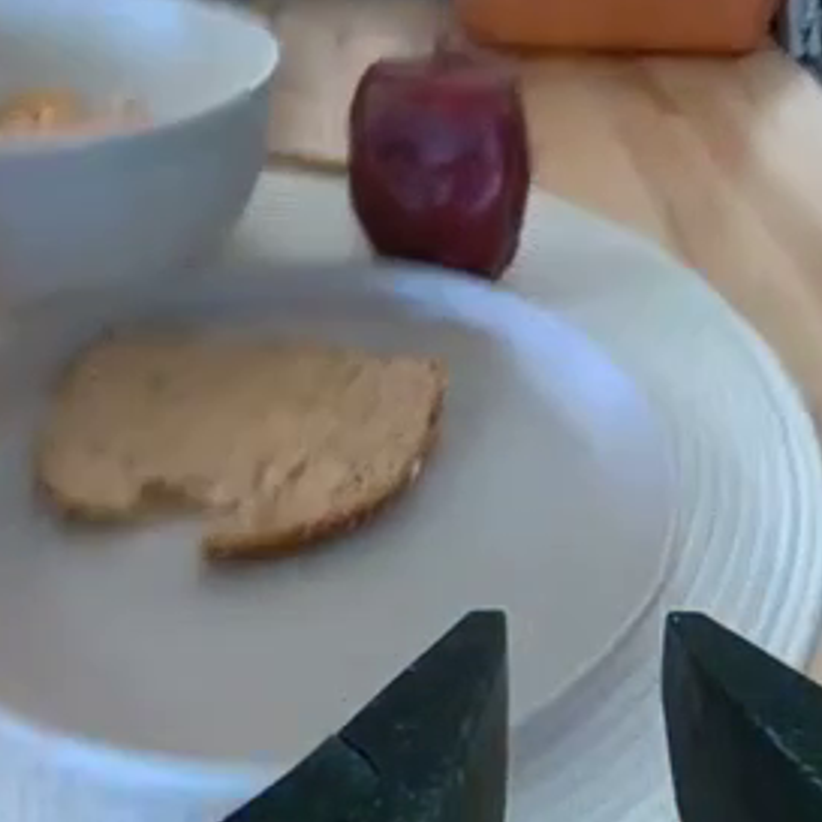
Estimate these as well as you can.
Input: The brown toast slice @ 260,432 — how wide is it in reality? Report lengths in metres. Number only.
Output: 0.098
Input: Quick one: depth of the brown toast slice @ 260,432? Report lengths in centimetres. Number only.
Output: 25.2
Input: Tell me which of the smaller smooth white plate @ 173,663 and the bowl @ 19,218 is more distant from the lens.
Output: bowl
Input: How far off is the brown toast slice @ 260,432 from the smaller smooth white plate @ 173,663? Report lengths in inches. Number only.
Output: 2.8
